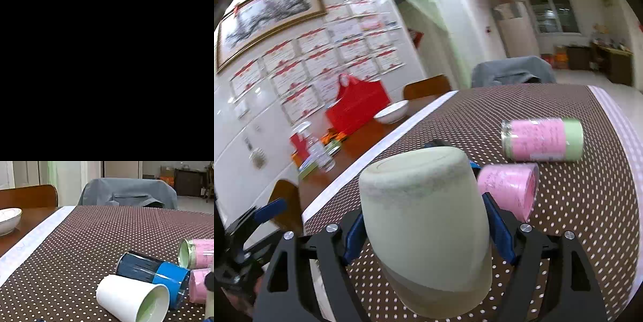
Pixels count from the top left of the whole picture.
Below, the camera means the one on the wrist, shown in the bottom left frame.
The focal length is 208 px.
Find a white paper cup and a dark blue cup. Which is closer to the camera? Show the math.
White paper cup: at (133, 304), depth: about 24.6 cm
Dark blue cup: at (153, 273), depth: about 30.6 cm
Compare the depths: 24.6 < 30.6
Closer to the camera: white paper cup
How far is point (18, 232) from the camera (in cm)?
59.7
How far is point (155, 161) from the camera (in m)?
4.616
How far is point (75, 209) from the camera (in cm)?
80.1
